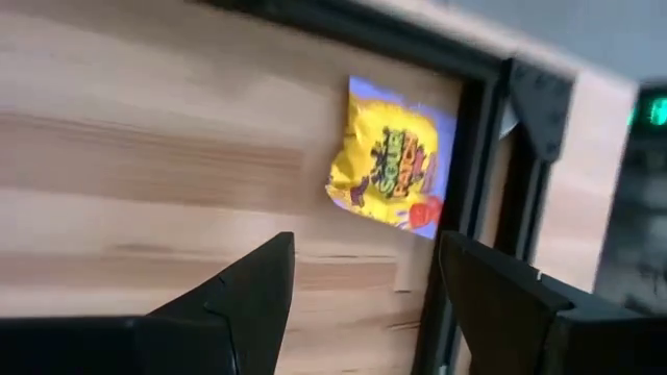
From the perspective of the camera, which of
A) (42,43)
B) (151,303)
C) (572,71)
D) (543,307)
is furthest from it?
(572,71)

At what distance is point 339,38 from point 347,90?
0.029m

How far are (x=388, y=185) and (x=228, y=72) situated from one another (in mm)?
108

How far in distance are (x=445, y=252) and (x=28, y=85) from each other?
7.18 inches

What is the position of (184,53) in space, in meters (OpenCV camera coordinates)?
(-0.076, -0.066, 0.165)

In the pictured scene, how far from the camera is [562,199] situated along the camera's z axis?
10.62 inches

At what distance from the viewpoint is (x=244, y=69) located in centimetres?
17.6

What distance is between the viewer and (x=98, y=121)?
15.5 centimetres

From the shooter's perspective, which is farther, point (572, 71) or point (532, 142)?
point (572, 71)

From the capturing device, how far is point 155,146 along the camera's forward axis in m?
0.165

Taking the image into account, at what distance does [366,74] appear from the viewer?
0.659 feet

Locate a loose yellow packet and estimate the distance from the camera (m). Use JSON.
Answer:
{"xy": [391, 166], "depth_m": 0.201}

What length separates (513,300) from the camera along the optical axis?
0.226 feet

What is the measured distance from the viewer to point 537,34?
0.258m

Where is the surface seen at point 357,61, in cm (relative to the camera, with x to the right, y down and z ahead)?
(1.1, -7.4, 19.8)

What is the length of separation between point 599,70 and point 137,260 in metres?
0.373

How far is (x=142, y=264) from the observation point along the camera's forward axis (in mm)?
168

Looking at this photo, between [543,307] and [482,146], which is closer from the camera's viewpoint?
[543,307]
